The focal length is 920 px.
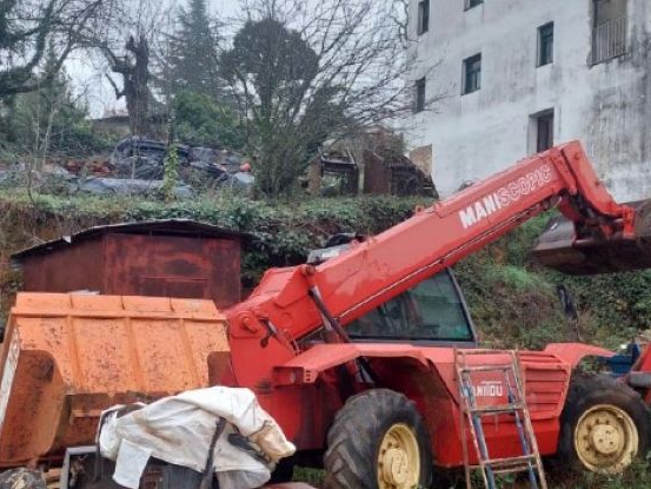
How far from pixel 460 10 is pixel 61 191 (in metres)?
16.8

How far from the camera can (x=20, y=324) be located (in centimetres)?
573

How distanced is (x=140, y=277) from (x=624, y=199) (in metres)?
15.9

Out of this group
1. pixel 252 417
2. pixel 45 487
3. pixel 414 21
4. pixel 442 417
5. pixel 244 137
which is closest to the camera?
pixel 252 417

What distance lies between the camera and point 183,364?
6.15 metres

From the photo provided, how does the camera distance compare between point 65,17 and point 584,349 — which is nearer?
point 584,349

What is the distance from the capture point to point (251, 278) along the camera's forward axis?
16.4 meters

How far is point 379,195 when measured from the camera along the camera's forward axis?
19593mm

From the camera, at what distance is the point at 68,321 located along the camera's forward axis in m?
5.91

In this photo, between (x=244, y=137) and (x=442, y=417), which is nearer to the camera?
(x=442, y=417)

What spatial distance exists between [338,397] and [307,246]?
9775 millimetres

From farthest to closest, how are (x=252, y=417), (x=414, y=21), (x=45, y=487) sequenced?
(x=414, y=21) > (x=45, y=487) > (x=252, y=417)

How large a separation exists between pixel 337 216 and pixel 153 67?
1360 cm

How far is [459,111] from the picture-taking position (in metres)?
29.2

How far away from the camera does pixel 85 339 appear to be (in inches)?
232

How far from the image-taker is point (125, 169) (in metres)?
21.3

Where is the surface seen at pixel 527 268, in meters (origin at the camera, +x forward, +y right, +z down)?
(20.13, 4.42, 0.51)

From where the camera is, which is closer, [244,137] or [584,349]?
[584,349]

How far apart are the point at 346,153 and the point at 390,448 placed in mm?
14122

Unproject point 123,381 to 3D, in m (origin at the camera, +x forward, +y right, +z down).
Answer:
(5.86, -1.31, 0.88)

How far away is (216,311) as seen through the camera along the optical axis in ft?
21.8

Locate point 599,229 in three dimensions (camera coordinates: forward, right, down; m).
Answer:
(9.24, 2.74, -0.15)

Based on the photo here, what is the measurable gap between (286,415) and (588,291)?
1451cm
